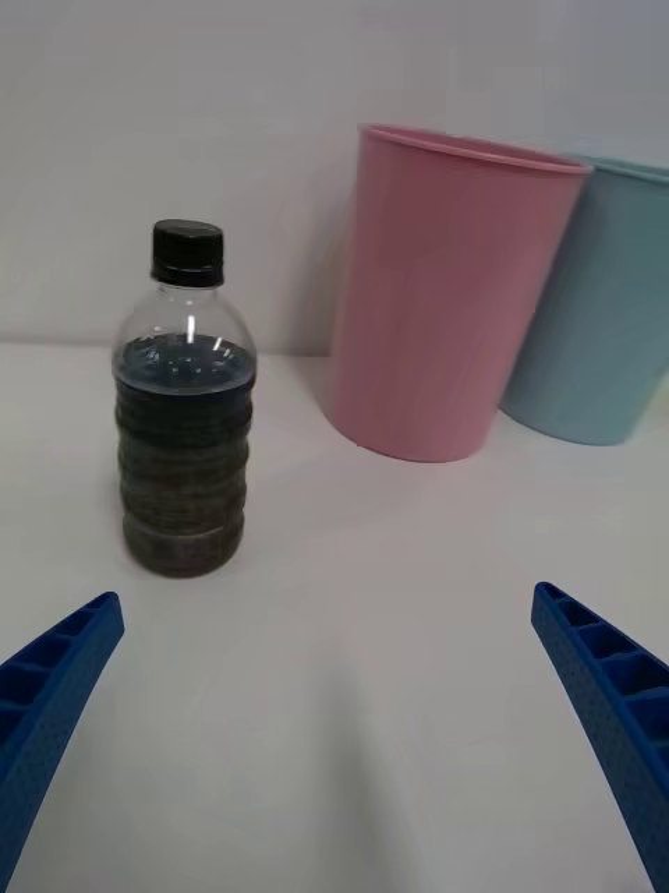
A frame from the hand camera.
Prompt: How do the light blue bin seen at (601,307) and the small PET bottle compare, which is closer to the camera?
Response: the small PET bottle

Prompt: I'm about to grab the small PET bottle. How wide is it (m)?
Response: about 0.064 m

Prompt: how big is the small PET bottle lengthwise
Answer in m.
Response: about 0.181 m

Prompt: Compute the depth of the pink bin seen at (445,293) in camera coordinates. Answer in m.
Response: about 0.362 m

